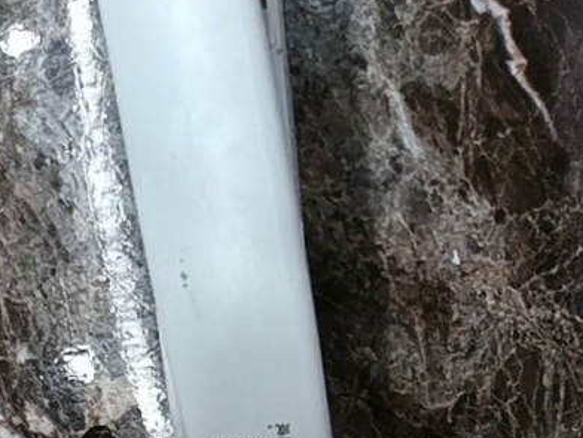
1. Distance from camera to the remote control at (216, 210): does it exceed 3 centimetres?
Yes.
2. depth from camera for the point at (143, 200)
About 8.5 centimetres.
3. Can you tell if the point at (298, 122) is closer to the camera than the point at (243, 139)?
No.
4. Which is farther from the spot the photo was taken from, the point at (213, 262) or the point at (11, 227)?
The point at (11, 227).
